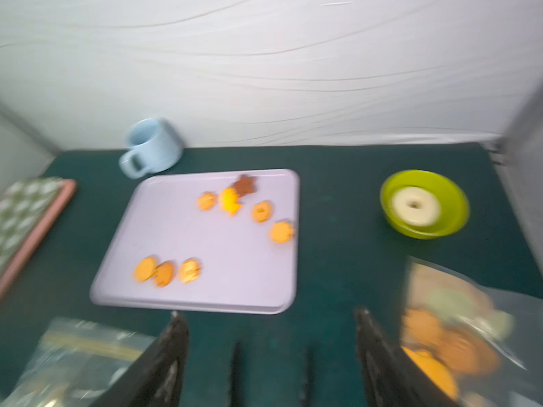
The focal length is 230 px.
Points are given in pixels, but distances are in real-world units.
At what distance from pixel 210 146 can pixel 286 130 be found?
0.712 feet

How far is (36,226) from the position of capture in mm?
552

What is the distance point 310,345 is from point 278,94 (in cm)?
43.0

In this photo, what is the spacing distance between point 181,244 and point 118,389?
418mm

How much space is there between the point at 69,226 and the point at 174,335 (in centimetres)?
63.5

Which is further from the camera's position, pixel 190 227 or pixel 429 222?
pixel 190 227

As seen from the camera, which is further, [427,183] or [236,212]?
[236,212]

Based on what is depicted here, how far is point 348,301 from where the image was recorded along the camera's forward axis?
0.359 m

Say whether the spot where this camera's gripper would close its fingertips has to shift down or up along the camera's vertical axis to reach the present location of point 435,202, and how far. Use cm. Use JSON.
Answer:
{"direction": "up", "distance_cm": 5.0}

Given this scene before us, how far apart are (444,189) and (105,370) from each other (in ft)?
2.002

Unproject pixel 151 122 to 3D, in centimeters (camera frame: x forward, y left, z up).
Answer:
(56.8, 30.0, 19.0)

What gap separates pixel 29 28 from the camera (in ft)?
1.437

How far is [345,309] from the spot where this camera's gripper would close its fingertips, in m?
0.299

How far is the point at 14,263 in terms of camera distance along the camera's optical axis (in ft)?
1.654

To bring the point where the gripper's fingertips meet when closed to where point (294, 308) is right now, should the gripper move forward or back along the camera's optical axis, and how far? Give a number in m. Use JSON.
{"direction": "forward", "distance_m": 0.270}

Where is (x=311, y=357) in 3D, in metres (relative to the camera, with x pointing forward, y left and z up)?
(0.330, -0.057, -0.204)

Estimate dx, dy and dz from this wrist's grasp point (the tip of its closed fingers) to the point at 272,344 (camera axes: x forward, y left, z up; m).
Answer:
(0.250, -0.002, -0.148)

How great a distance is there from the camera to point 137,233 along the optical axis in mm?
496

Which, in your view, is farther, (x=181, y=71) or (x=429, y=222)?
(x=181, y=71)

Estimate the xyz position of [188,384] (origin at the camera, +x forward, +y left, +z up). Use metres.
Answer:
(0.341, 0.122, -0.248)

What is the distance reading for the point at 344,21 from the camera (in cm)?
35.2

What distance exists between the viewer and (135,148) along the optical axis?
532 millimetres

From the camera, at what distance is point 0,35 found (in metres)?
0.460

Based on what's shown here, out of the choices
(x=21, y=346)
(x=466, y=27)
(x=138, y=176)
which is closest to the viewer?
(x=466, y=27)

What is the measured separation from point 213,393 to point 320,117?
499 millimetres

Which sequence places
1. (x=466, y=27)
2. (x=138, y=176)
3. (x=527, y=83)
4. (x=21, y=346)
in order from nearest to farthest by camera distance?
(x=466, y=27)
(x=527, y=83)
(x=21, y=346)
(x=138, y=176)

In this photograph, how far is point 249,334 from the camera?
0.359m
